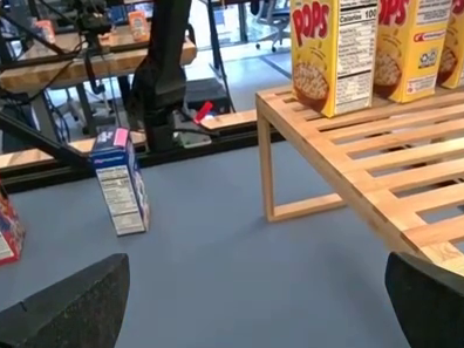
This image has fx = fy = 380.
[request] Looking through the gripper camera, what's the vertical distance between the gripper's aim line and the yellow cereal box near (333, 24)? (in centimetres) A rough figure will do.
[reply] up 9
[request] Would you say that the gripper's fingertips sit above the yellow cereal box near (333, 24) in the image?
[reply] no
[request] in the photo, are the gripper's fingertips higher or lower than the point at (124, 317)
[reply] higher
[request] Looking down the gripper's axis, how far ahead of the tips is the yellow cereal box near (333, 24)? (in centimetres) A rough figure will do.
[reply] 23
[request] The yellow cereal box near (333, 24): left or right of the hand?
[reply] right
